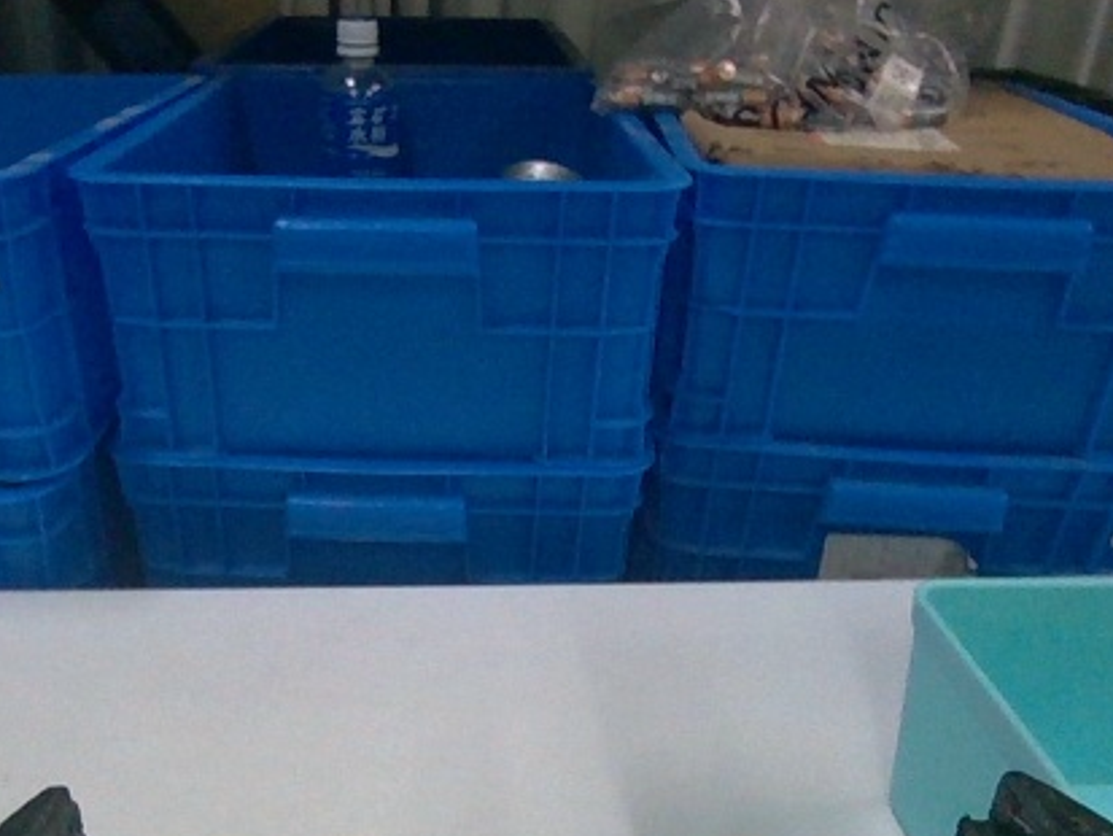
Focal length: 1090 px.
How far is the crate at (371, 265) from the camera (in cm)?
56.8
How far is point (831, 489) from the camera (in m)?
0.650
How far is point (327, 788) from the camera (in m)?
0.467
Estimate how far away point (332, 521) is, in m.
0.627
